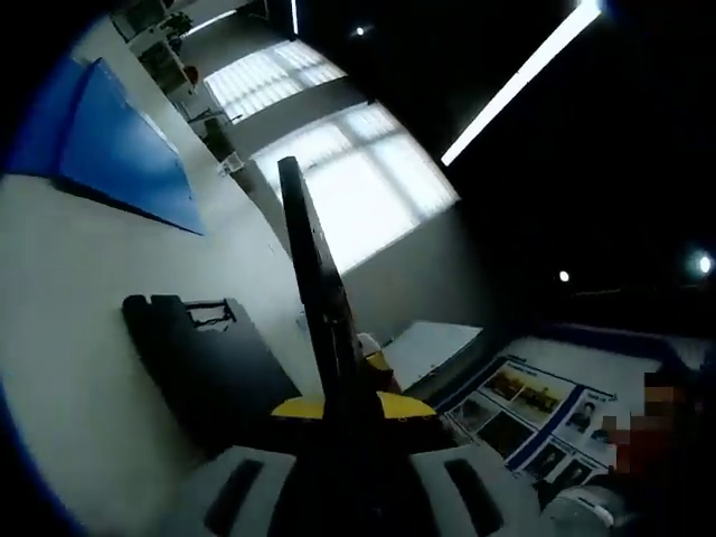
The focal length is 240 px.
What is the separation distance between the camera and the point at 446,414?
5.912 feet

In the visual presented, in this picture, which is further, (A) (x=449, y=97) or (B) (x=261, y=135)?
(B) (x=261, y=135)

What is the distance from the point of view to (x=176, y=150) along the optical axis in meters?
0.35

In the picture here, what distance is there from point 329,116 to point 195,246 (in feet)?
9.63

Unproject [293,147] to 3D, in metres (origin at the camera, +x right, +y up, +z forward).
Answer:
(-0.732, 1.620, 2.388)

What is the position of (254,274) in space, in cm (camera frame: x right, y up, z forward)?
(-24.7, 2.3, 54.0)

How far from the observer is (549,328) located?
174.2cm

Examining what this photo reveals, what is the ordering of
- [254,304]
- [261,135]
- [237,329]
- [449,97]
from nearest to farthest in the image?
[237,329] → [254,304] → [449,97] → [261,135]

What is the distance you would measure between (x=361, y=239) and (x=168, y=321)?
7.433 feet

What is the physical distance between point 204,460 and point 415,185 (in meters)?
2.75

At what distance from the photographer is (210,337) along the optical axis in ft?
0.65

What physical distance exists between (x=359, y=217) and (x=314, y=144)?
1086 millimetres

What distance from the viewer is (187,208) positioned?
0.30 metres

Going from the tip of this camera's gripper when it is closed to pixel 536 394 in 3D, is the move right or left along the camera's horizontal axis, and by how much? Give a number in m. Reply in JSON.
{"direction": "right", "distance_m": 1.389}

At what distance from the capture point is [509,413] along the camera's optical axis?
1.32 metres

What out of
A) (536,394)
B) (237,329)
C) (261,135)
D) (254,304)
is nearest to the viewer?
(237,329)

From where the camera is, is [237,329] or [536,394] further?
[536,394]

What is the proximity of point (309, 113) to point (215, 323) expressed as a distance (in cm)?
318.1

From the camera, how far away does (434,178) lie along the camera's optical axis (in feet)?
8.05

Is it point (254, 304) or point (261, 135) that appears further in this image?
point (261, 135)

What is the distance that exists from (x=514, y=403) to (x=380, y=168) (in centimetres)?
264.8

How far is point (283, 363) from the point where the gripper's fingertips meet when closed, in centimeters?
29.2

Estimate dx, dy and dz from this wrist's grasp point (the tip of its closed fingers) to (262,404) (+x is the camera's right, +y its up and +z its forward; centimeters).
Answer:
(-9.6, -7.6, 8.8)

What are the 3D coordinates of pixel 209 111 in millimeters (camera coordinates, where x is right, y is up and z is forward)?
(-1722, 2043, 1817)

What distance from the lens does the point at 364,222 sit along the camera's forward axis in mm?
2362

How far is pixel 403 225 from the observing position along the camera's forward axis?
7.824ft

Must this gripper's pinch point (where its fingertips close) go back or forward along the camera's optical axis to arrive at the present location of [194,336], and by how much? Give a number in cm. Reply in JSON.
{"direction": "forward", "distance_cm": 4.5}
